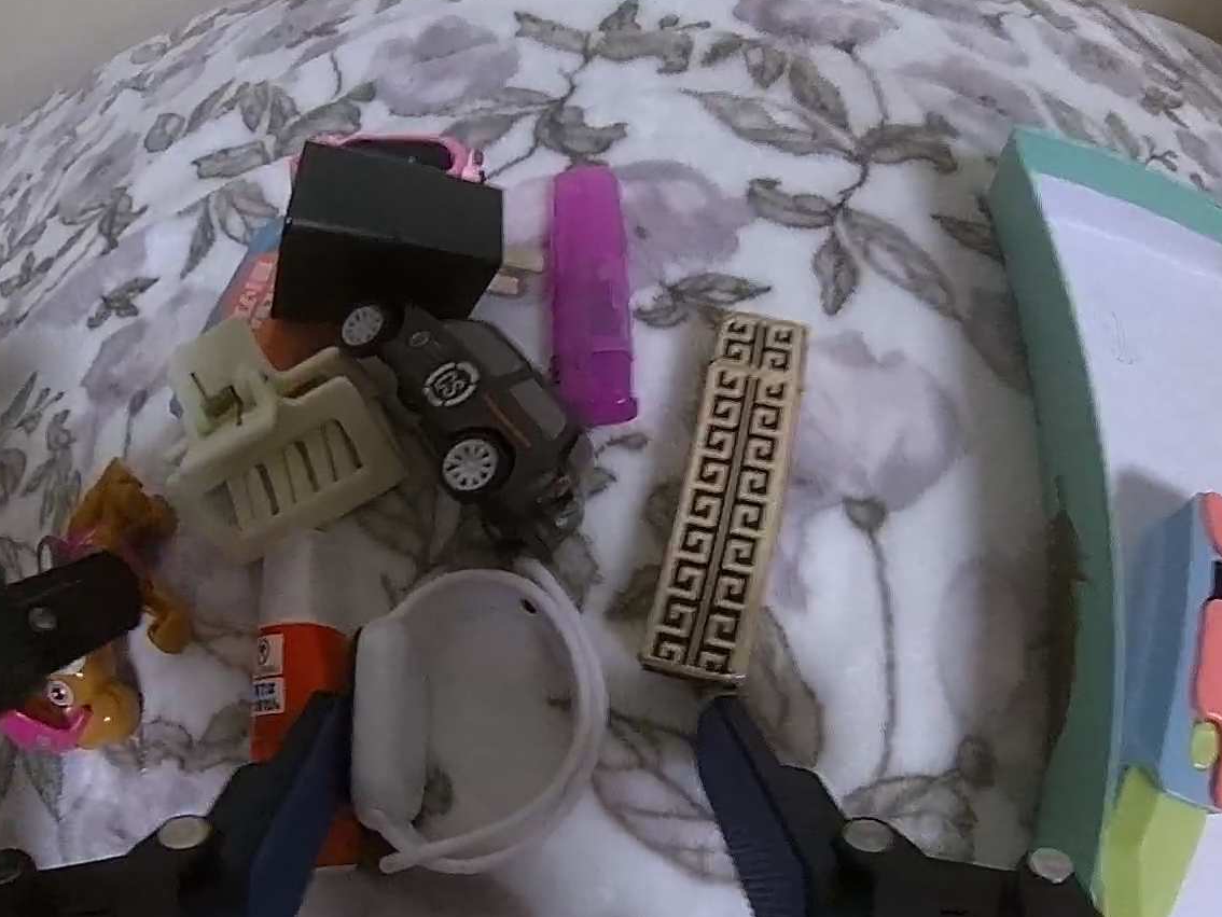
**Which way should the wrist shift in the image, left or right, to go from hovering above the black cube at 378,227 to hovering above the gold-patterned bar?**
right

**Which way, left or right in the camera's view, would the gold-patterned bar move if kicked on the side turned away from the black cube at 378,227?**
left

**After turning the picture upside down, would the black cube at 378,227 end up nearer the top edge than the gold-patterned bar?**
no

